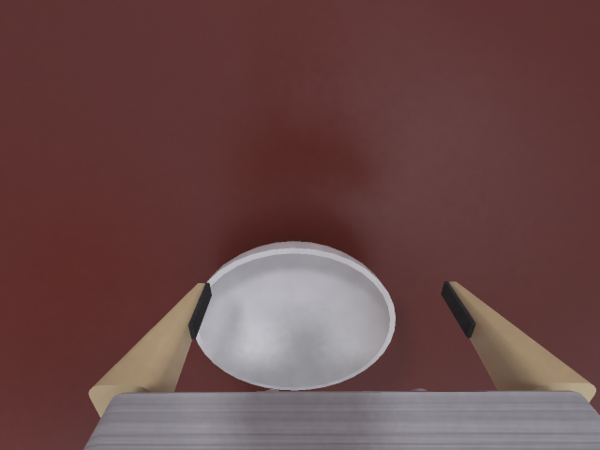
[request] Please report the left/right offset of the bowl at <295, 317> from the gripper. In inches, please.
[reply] It's 0.5 inches to the left.
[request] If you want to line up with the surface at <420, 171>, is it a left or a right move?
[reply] Right for the surface at <420, 171>.
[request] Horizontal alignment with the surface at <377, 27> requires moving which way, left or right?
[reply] Right, I think.
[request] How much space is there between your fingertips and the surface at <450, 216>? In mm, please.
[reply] It measures 91 millimeters.
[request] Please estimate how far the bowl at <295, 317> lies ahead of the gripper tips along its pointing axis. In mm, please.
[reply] Looks like 52 millimeters.
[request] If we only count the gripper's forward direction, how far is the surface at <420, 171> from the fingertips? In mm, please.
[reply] 53 millimeters from the fingertips.
